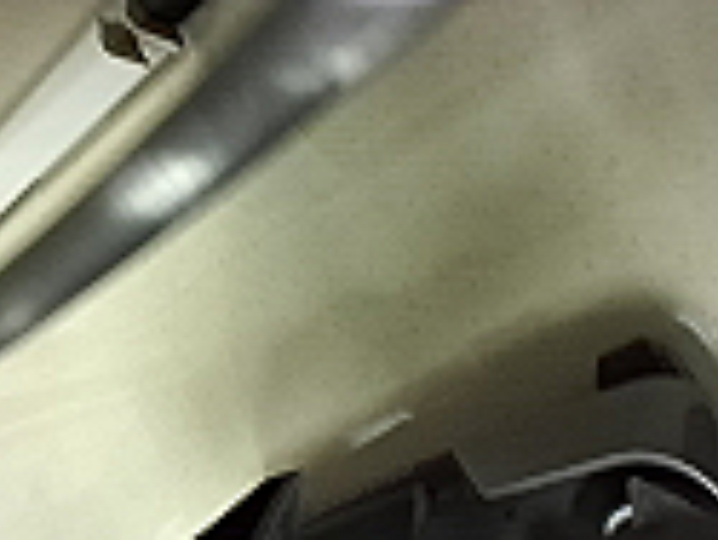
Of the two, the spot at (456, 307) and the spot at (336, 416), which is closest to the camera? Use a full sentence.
Of the spot at (456, 307) and the spot at (336, 416), nearest the camera position is the spot at (456, 307).
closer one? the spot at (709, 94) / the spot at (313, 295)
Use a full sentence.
Of the spot at (709, 94) and the spot at (313, 295), the one in front from the camera's view is the spot at (709, 94).
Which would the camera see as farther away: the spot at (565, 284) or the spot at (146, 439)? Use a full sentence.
When the spot at (565, 284) and the spot at (146, 439) are compared by camera distance, the farther is the spot at (146, 439).
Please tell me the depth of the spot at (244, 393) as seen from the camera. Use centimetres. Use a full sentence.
The spot at (244, 393) appears at a camera distance of 87.1 cm.
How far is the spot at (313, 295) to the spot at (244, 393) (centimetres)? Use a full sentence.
The direct distance between the spot at (313, 295) and the spot at (244, 393) works out to 21.8 cm.
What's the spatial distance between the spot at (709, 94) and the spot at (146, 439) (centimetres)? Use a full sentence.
The real-world distance between the spot at (709, 94) and the spot at (146, 439) is approximately 103.0 cm.
